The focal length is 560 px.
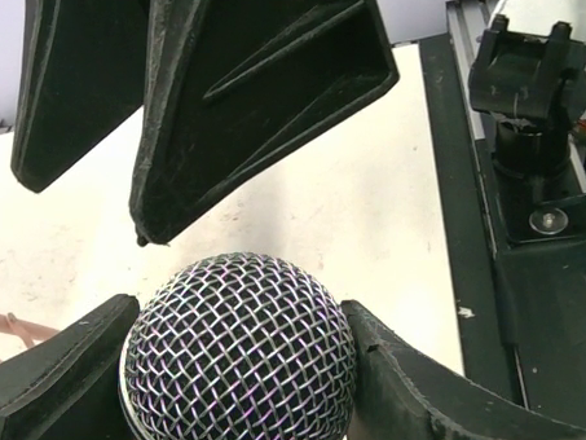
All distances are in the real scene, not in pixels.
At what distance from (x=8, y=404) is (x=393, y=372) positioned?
0.194ft

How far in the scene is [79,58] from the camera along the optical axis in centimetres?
20.4

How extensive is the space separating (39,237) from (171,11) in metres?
0.639

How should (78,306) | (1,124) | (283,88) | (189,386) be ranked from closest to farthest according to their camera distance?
1. (189,386)
2. (283,88)
3. (78,306)
4. (1,124)

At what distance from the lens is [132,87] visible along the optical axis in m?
0.220

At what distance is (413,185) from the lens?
0.585 metres

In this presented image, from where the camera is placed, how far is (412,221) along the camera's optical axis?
1.819 ft

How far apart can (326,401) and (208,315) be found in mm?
27

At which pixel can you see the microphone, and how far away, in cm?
[239, 363], 9.6 cm

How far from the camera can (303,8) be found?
146mm

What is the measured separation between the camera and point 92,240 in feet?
2.172

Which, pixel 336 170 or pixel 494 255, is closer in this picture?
pixel 494 255

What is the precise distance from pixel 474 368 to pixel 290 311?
1.258ft

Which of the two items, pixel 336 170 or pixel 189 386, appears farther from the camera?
pixel 336 170

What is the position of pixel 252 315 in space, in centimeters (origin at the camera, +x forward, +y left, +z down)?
(10.2, 0.7, 1.7)

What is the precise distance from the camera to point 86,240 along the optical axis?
66.5 cm

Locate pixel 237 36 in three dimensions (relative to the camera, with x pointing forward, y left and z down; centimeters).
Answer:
(13.7, 1.4, -4.4)

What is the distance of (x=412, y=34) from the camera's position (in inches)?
31.54
